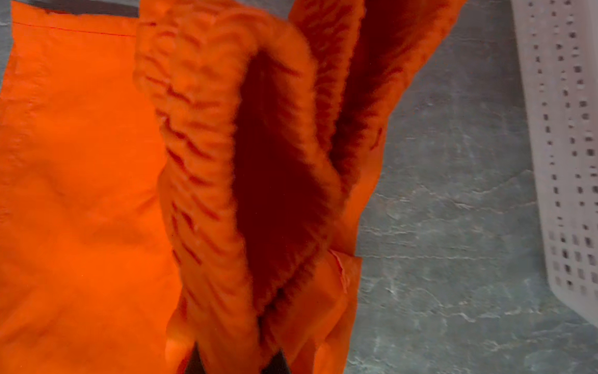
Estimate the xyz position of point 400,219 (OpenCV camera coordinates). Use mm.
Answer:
(79, 23, 316)

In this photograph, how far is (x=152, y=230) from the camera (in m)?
0.271

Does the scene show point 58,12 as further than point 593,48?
Yes

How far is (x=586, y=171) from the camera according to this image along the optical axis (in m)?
0.264

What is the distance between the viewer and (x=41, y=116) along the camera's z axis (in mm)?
259

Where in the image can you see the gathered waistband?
(223,114)

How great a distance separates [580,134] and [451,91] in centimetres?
9.2

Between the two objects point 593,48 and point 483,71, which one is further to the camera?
point 483,71

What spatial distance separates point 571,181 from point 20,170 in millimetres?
413

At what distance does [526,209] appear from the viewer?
33.4 cm

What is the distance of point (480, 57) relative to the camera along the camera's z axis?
33.3 cm

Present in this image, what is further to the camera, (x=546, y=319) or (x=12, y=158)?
(x=546, y=319)

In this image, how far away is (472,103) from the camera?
330 millimetres

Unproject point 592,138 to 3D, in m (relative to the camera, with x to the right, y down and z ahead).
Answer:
(0.176, -0.031, 0.255)

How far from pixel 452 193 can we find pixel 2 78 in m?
0.400

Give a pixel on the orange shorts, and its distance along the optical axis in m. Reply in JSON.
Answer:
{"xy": [71, 222], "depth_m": 0.258}

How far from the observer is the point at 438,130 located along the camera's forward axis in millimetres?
324

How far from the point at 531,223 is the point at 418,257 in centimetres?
9.7

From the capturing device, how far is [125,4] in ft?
0.916
